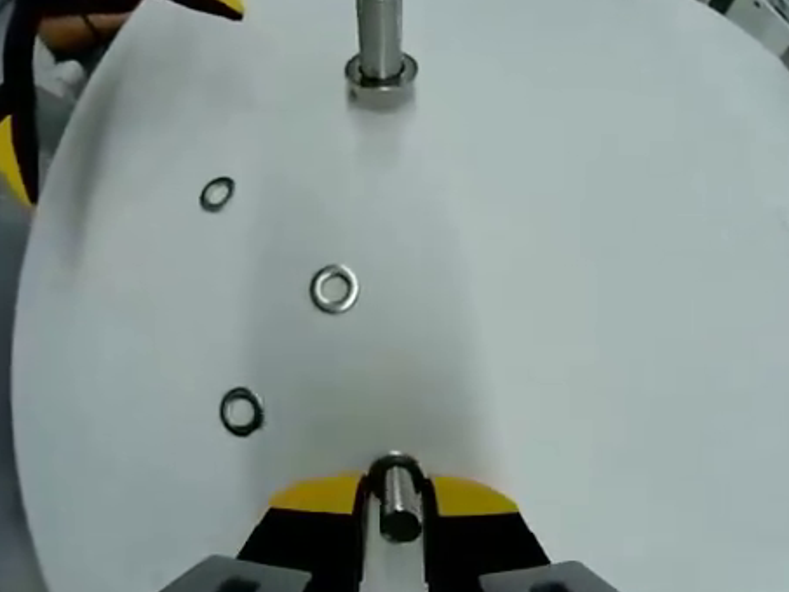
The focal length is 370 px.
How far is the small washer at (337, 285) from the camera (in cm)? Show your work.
Actual size ~ 1.9 cm
Opposite edges: (317, 306), (351, 272)
Size in the image = sqrt((351 - 317)**2 + (306 - 272)**2) = 48 px
Distance = focal length * actual size / size in the image = 370 * 1.9 / 48 = 14.6 cm
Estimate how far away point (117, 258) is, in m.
0.150
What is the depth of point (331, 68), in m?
0.173
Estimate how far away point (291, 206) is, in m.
0.152
